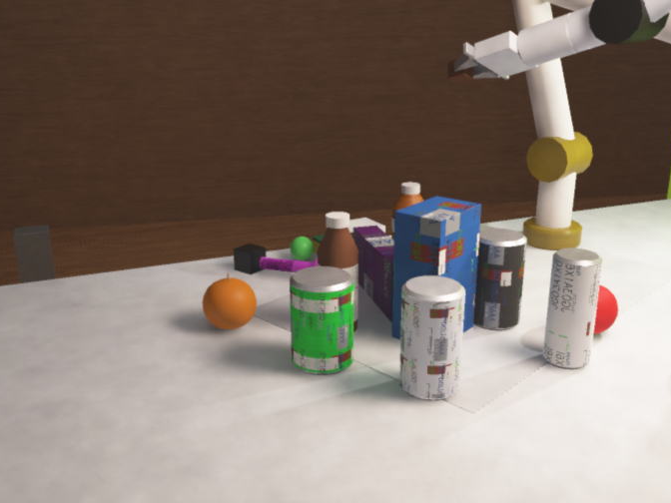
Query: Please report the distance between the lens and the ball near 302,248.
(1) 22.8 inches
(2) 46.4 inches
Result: (2) 46.4 inches
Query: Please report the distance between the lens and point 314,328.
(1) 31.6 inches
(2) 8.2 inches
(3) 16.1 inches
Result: (1) 31.6 inches
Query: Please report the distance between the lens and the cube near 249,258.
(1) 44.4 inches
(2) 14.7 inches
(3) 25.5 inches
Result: (1) 44.4 inches
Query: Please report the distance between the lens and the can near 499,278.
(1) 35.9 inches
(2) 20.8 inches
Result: (1) 35.9 inches
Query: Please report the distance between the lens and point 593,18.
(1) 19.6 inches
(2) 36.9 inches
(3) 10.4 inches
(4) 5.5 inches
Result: (2) 36.9 inches
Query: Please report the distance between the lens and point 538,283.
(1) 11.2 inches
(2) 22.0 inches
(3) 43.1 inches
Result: (3) 43.1 inches
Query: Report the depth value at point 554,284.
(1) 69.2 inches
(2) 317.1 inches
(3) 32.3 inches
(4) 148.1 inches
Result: (3) 32.3 inches
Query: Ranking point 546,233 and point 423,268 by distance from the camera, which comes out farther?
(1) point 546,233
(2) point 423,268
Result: (1) point 546,233
